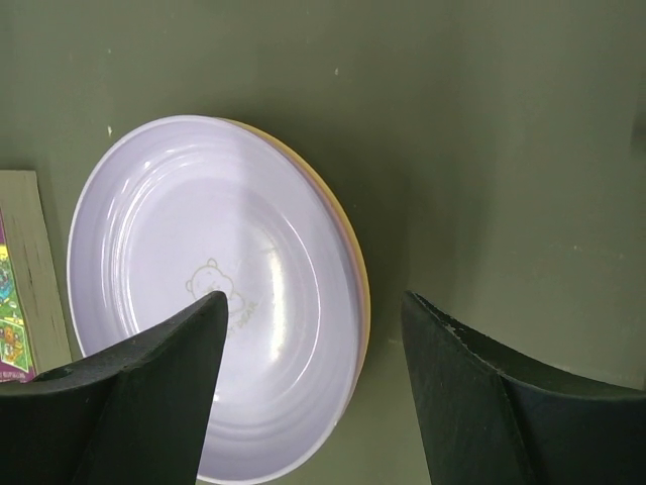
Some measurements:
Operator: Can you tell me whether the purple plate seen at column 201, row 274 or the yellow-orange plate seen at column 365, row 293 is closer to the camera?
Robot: the yellow-orange plate
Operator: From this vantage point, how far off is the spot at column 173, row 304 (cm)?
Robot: about 24.7 cm
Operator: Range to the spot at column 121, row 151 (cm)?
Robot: about 21.8 cm
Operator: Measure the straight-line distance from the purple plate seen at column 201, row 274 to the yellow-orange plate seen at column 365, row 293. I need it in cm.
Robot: about 10.4 cm
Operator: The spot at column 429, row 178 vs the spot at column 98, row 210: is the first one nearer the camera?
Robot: yes
